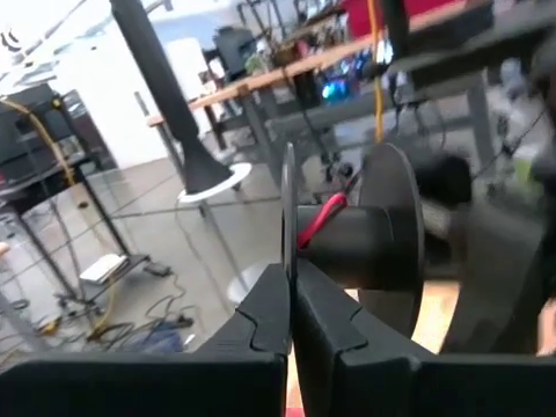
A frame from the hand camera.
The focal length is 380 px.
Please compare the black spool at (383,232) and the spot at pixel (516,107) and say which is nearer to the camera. Going with the black spool at (383,232).
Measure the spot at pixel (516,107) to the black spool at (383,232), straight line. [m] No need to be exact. I'd say 2.27 metres.
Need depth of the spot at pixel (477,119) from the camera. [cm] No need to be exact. The spot at pixel (477,119) sits about 187 centimetres away.
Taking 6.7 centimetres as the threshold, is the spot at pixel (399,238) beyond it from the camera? yes
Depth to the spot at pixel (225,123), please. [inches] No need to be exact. It's 139 inches away.
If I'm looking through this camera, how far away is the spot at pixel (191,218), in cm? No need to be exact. Depth: 347 centimetres.
